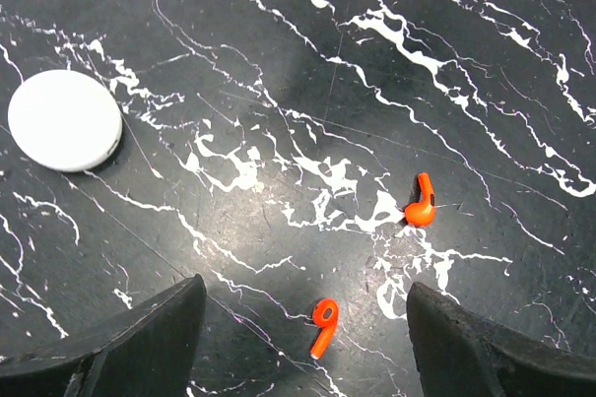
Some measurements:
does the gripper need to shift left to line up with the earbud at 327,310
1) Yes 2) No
2
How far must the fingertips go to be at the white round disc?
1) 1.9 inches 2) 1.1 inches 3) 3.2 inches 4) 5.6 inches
4
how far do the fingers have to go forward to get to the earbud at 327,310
0.8 inches
